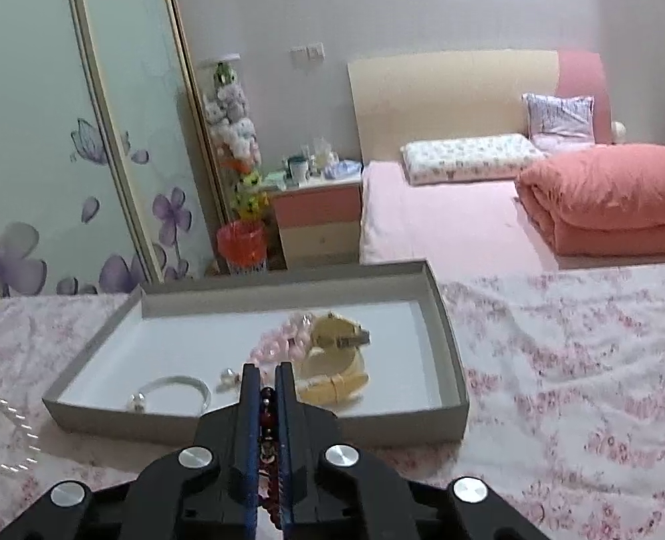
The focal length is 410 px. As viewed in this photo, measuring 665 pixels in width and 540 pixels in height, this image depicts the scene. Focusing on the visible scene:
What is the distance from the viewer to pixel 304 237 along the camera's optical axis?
6.787ft

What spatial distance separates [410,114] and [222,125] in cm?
96.7

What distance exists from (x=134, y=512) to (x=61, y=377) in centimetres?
31.5

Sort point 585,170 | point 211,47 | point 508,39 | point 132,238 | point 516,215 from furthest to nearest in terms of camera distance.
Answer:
point 211,47 > point 508,39 > point 132,238 > point 516,215 > point 585,170

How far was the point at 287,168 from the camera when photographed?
84.54 inches

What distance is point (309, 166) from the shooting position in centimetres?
208.1

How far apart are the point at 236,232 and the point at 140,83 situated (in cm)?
89.4

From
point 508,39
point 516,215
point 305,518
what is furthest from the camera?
point 508,39

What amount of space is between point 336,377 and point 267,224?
1.95 m

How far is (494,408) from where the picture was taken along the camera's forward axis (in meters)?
0.26

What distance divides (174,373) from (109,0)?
179.9 centimetres

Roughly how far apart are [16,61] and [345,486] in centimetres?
146.5

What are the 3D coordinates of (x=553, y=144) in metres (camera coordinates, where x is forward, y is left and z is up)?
(1.740, -1.099, 0.599)

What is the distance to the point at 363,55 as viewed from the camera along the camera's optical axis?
6.401 feet

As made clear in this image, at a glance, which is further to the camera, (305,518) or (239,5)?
(239,5)

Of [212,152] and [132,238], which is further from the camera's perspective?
[212,152]

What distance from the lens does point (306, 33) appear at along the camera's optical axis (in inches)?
75.66

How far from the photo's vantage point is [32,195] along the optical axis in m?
1.01

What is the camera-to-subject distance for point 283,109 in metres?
2.11

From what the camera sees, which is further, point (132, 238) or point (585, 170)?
point (132, 238)

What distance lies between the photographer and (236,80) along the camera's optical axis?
1.95m

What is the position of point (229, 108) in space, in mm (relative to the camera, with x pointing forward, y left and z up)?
(1956, 507, 832)

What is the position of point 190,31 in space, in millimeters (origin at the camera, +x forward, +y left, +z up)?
(1947, 753, 1361)
